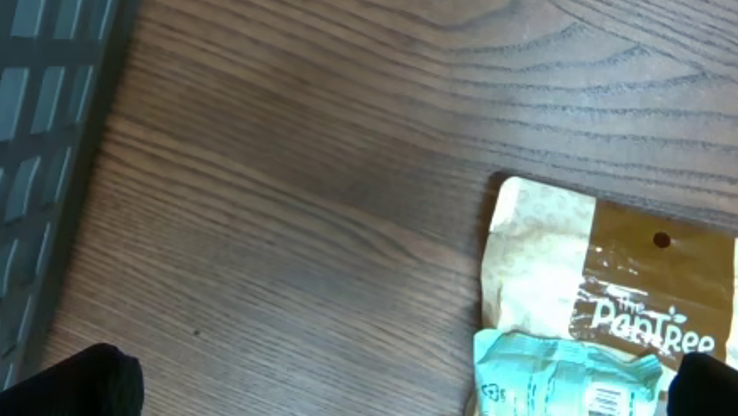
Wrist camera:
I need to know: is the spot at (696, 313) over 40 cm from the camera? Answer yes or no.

no

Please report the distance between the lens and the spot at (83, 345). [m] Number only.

0.313

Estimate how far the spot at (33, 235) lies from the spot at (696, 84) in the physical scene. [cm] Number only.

30.8

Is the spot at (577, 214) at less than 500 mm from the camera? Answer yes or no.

yes

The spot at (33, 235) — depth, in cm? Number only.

24.8

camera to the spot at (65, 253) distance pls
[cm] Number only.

29.6

